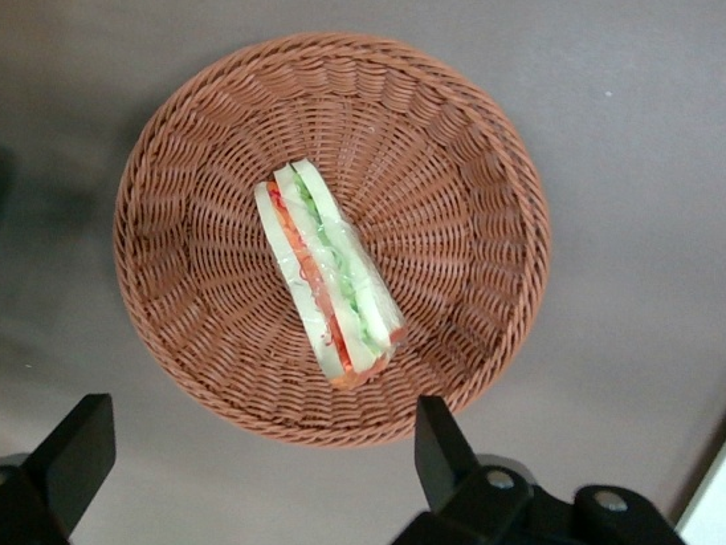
basket position in the image:
(436, 204)
sandwich position in the image:
(326, 275)
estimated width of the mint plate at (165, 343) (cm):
No mint plate in this image
